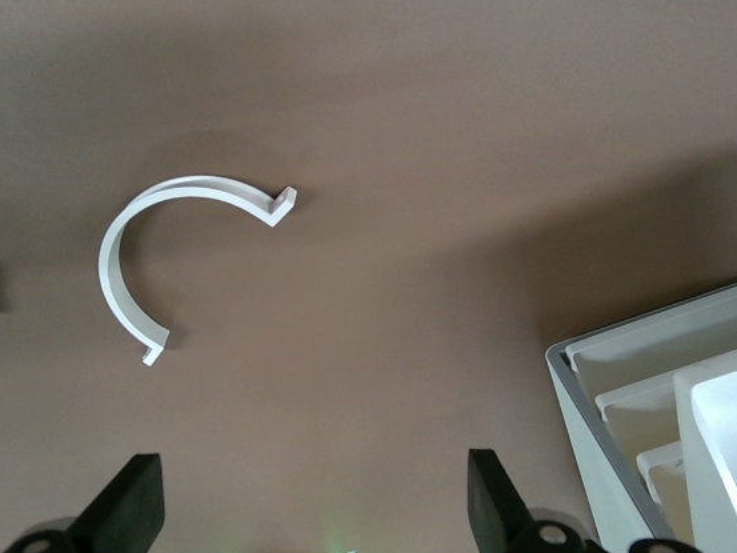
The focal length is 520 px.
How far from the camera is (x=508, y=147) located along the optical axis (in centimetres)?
38.7

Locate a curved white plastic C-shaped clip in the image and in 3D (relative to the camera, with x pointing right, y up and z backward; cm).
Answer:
[113, 267], at (-19.9, 0.7, -39.4)

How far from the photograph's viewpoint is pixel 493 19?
1.114ft

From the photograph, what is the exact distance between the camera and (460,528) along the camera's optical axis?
0.63 meters

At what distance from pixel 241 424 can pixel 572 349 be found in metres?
0.32

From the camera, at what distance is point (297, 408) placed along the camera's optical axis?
0.50 m

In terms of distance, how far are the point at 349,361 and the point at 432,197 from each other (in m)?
0.17

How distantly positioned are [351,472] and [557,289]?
0.948ft

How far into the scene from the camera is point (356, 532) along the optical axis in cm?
61.4

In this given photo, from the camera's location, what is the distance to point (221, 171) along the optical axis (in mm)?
375

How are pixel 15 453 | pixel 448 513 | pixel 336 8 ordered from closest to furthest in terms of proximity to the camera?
pixel 336 8, pixel 15 453, pixel 448 513

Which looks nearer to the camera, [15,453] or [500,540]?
[500,540]

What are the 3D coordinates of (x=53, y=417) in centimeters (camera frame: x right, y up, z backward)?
(-30.0, -13.5, -48.1)

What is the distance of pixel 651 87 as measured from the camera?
14.69 inches

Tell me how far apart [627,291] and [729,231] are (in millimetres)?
94

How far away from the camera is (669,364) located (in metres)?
0.47

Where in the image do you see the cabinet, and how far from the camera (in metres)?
(613,407), 0.415 metres

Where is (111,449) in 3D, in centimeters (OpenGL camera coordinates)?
(-25.8, -17.4, -50.9)

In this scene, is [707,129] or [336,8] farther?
[707,129]
